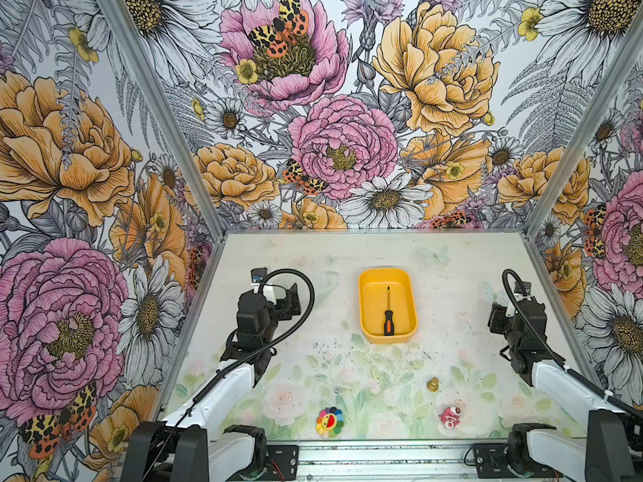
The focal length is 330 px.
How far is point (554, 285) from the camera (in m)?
1.140
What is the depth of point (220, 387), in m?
0.531
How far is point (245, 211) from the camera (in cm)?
121.0
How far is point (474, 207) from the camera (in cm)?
120.3
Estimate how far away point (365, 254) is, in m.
1.181
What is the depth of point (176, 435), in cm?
44.8
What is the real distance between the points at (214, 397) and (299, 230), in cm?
85.0
